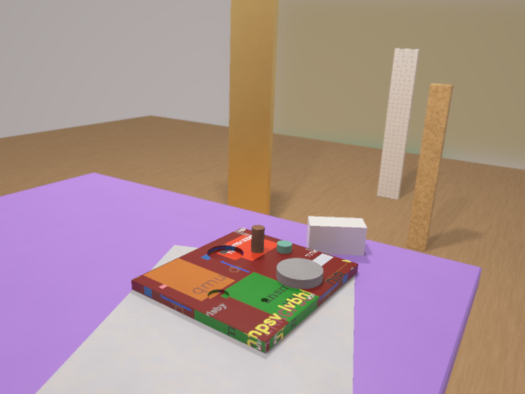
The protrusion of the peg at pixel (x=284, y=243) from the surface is 9 millimetres.
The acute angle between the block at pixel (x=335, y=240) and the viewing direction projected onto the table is 90 deg.
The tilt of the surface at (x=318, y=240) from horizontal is 90 deg.
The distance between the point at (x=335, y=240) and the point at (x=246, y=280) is 142 millimetres.
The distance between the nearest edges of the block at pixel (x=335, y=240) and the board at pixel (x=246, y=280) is 9 millimetres.
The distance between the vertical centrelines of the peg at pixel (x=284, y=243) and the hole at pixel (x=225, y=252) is 70 millimetres.
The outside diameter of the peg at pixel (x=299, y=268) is 49 millimetres.
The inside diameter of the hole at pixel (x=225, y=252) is 43 millimetres.
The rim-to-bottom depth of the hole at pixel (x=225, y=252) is 7 millimetres.
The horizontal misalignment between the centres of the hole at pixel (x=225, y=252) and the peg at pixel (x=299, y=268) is 98 millimetres.
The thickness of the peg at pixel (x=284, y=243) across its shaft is 18 millimetres.
